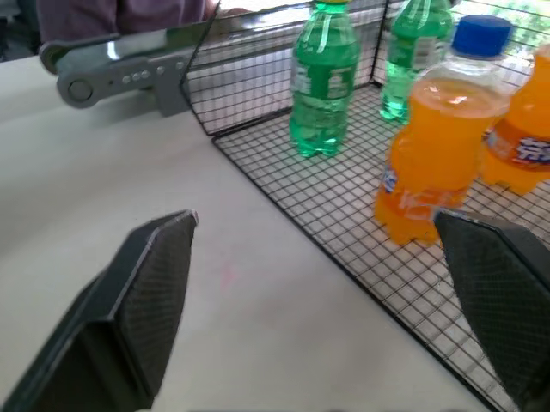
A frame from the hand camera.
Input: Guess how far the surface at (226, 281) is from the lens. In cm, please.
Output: 25.9 centimeters.
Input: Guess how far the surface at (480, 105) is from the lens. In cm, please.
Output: 20.1 centimeters.
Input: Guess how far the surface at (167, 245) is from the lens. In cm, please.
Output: 8.2 centimeters.
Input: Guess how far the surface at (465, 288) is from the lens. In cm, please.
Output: 8.6 centimeters.
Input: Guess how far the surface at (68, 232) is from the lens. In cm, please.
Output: 29.3 centimeters.
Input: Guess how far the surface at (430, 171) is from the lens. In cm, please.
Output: 23.1 centimeters.
